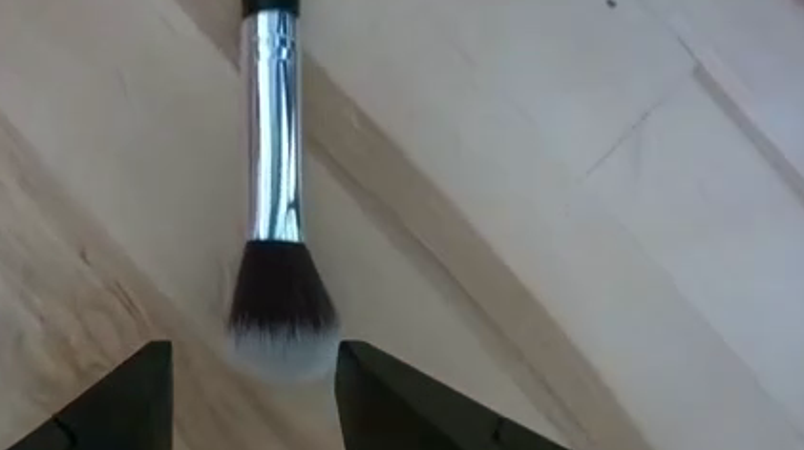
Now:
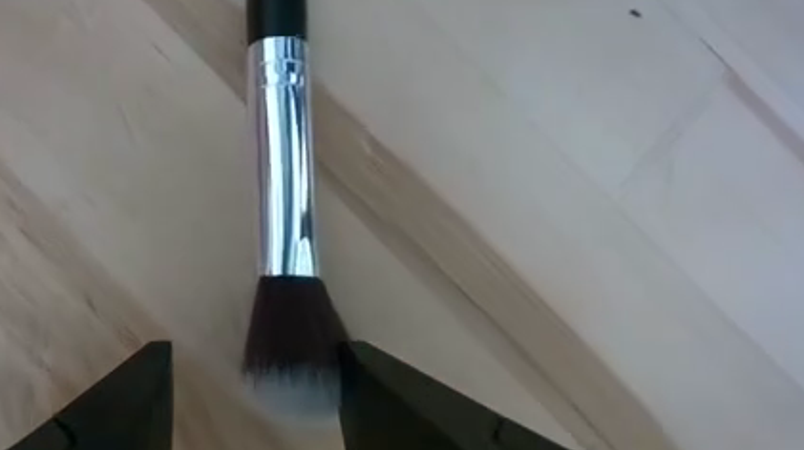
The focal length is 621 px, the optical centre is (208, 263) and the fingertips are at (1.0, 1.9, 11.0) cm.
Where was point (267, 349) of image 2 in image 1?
[252, 307]
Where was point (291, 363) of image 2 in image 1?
[274, 321]
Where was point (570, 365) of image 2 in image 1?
[543, 346]
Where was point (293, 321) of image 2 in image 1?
[278, 284]
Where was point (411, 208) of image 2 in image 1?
[394, 182]
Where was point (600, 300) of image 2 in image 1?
[572, 283]
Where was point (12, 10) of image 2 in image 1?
out of view
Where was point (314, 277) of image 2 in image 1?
[299, 243]
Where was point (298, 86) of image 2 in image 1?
[289, 61]
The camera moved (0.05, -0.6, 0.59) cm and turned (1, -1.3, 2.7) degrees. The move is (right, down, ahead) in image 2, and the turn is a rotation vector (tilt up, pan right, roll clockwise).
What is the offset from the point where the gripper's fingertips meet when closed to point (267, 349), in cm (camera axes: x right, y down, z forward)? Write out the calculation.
Same point in image 1: (252, 307)
Lens distortion: small
Corrected for the turn = (252, 307) rotated by (-1, 1.3, -2.7) degrees = (269, 316)
Shift in y = 316 − 349 = -33 px
Pixels from centre = 316 − 263 = 53 px
Depth = (focal length × move down − pixels from centre × move ahead) / shift = (621 × (-0.6) − 53 × 0.59) / (-33) = (-372.6 − 31.27) / (-33) = -403.87 / (-33) = 12.2 cm
Right of the camera = (x − centre x) × depth / focal length = (267 − 208) × 12.2 / 621 = 1.2 cm
Down from the camera = (y − centre y) × depth / focal length = (349 − 263) × 12.2 / 621 = 1.7 cm
Offset = (right, down, depth) − fingertips = (1.2, 1.7, 12.2) − (1.0, 1.9, 11.0) = (0.2, -0.2, 1.2) cm
Between the fingers? maybe
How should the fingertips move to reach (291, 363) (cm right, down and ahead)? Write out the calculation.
Same point in image 1: (274, 321)
Lens distortion: small
Corrected for the turn = (274, 321) rotated by (-1, 1.3, -2.7) degrees = (291, 329)
Shift in y = 329 − 363 = -34 px
Pixels from centre = 329 − 263 = 66 px
Depth = (focal length × move down − pixels from centre × move ahead) / shift = (621 × (-0.6) − 66 × 0.59) / (-34) = (-372.6 − 38.94) / (-34) = -411.54 / (-34) = 12.1 cm
Right of the camera = (x − centre x) × depth / focal length = (291 − 208) × 12.1 / 621 = 1.6 cm
Down from the camera = (y − centre y) × depth / focal length = (363 − 263) × 12.1 / 621 = 1.9 cm
Offset = (right, down, depth) − fingertips = (1.6, 1.9, 12.1) − (1.0, 1.9, 11.0) = (0.6, 0.0, 1.1) cm
Between the fingers? maybe
